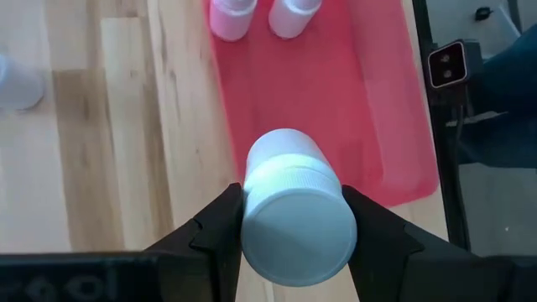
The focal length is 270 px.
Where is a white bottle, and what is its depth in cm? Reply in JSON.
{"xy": [291, 13], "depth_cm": 25.3}
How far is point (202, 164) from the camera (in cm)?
26.9
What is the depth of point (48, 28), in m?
0.244
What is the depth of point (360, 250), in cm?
8.4
